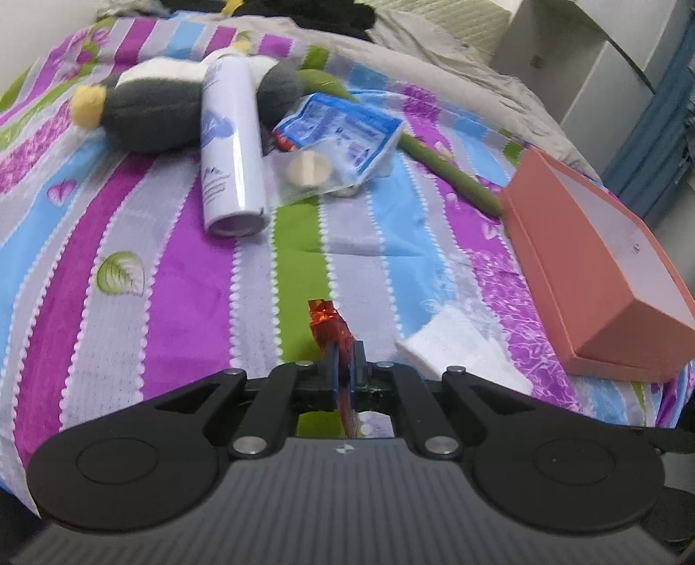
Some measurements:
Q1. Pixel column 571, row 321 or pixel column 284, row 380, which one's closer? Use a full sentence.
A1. For pixel column 284, row 380 versus pixel column 571, row 321, closer to the camera is pixel column 284, row 380.

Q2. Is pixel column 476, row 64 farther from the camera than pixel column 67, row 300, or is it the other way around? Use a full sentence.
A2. Measured from the camera, the farther of pixel column 476, row 64 and pixel column 67, row 300 is pixel column 476, row 64.

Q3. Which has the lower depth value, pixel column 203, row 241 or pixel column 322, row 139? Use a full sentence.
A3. Checking pixel column 203, row 241 against pixel column 322, row 139, the one with less depth is pixel column 203, row 241.

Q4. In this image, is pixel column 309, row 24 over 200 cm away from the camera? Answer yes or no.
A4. No

